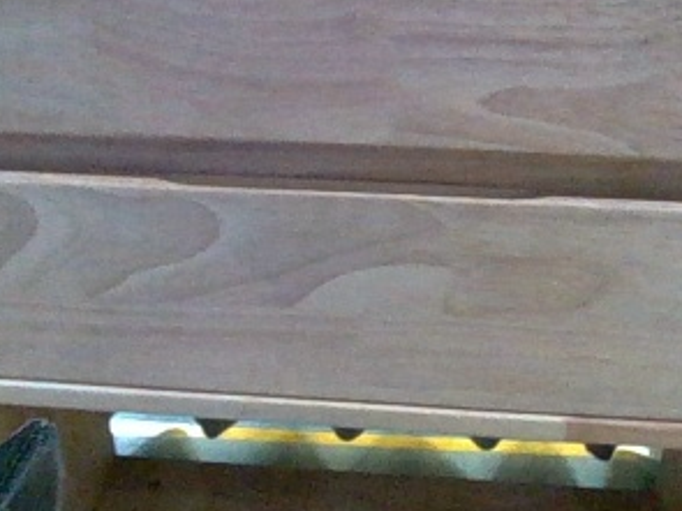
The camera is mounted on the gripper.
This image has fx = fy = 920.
The camera sees point (599, 225) at a depth of 0.438 metres.
Point (410, 380) and point (620, 331) are 0.114 metres apart.
Between point (401, 190) and point (139, 359), the object deeper in the scene is point (139, 359).
The distance between the lens and point (410, 380) is 0.501 metres.
